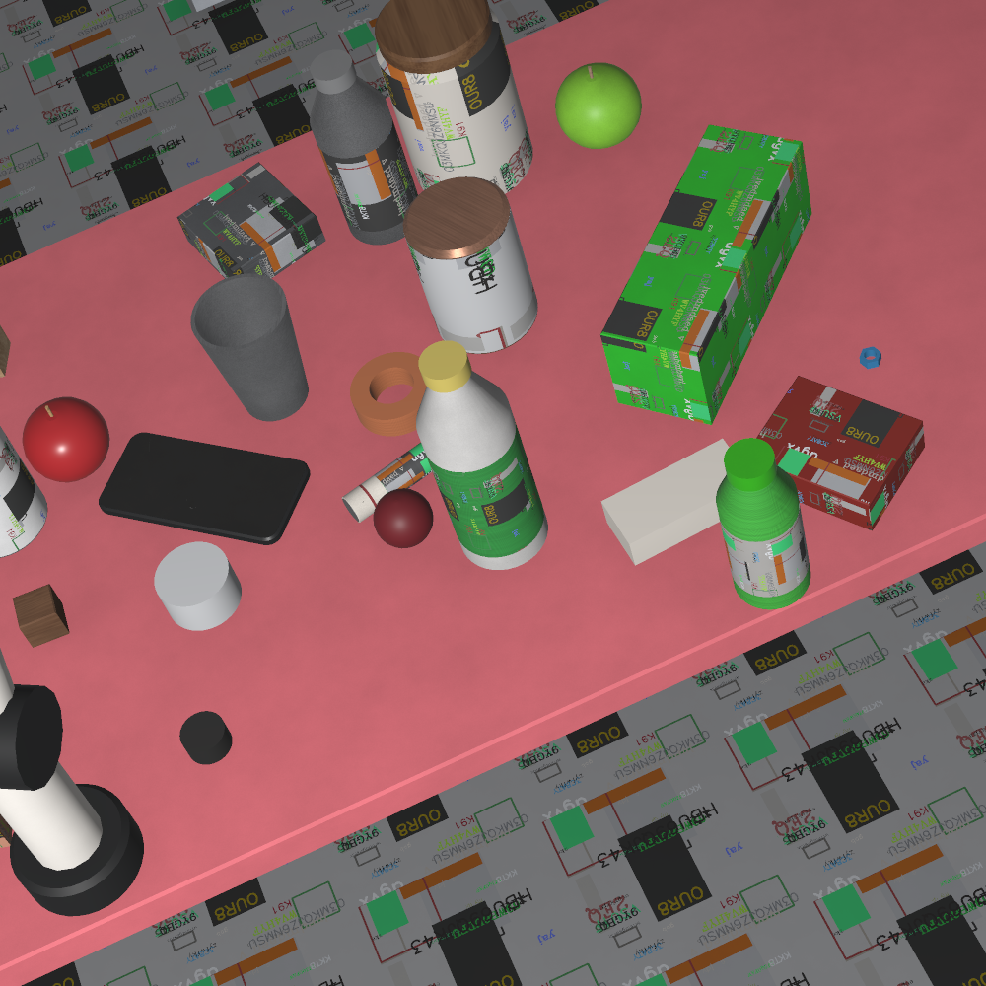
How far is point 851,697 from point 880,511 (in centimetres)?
78.3

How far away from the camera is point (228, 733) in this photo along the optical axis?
1.446m

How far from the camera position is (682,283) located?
4.916ft

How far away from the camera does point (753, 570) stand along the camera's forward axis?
139.4 centimetres

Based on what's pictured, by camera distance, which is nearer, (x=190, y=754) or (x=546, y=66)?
(x=190, y=754)

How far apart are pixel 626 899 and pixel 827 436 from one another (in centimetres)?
78.9

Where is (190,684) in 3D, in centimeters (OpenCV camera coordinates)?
(-19.8, 12.6, 148.5)

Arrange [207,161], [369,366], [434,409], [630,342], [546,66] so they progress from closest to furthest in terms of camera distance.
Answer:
[434,409] → [630,342] → [369,366] → [546,66] → [207,161]

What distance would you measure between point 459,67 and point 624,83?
0.142 metres

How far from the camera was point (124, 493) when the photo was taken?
158.0 cm

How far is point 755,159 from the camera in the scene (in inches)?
61.00

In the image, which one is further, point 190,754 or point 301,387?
point 301,387

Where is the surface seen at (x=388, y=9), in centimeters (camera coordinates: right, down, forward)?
(-7.3, -34.1, 160.1)

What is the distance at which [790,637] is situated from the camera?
7.385 ft

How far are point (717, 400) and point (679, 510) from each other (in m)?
0.101

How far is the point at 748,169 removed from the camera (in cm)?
154.5

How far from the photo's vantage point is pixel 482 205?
1529mm

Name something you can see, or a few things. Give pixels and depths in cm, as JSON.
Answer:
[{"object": "jar", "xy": [453, 91], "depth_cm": 158.3}, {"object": "nut", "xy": [869, 353], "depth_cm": 152.4}]
